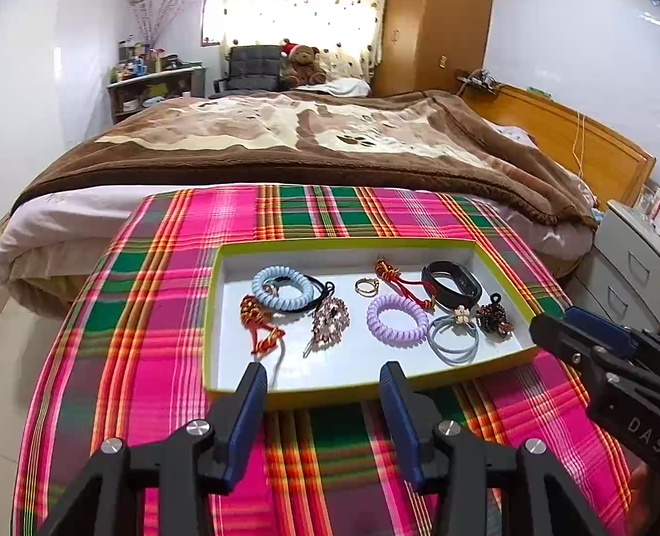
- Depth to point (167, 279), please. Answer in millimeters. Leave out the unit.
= 267
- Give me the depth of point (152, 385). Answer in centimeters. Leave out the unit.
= 17.9
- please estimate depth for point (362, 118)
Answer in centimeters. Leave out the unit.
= 124.5
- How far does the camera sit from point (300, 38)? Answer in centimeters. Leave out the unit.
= 202.4
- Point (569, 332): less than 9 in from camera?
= Yes
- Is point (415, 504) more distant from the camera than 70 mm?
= Yes
